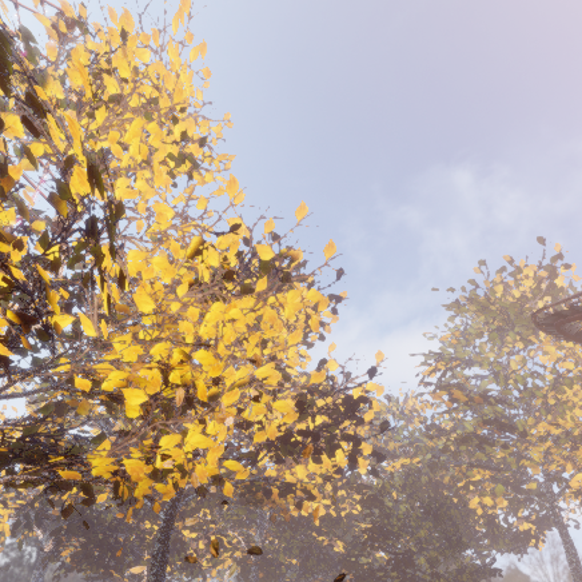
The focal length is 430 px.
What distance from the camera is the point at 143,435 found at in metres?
15.8

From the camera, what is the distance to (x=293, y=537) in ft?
147

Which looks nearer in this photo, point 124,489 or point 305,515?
point 124,489

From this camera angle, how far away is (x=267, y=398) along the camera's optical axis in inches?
479

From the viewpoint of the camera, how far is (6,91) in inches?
301

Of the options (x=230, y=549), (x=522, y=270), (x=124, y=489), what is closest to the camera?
(x=124, y=489)

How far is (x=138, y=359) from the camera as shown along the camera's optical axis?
1051 cm

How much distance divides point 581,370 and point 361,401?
991 inches

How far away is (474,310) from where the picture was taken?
171 ft

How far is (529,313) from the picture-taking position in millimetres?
47189

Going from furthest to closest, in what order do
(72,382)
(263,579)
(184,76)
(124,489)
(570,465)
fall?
1. (263,579)
2. (570,465)
3. (184,76)
4. (72,382)
5. (124,489)

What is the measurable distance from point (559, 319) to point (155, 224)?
71.8 feet

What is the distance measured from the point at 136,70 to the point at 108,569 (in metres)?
40.7

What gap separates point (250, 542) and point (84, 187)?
2085 inches

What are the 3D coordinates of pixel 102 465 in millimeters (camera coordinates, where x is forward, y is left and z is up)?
(10362, 4551, -4269)

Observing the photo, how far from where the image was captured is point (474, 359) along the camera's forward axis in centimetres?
4814

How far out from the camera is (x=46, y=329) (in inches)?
320

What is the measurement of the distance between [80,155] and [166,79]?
621cm

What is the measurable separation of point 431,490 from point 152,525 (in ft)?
108

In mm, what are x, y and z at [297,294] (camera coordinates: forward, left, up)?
(11777, -205, -141)

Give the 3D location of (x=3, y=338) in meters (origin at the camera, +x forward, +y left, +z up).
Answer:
(7.50, 4.82, -0.84)

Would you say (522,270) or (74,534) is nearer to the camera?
(74,534)
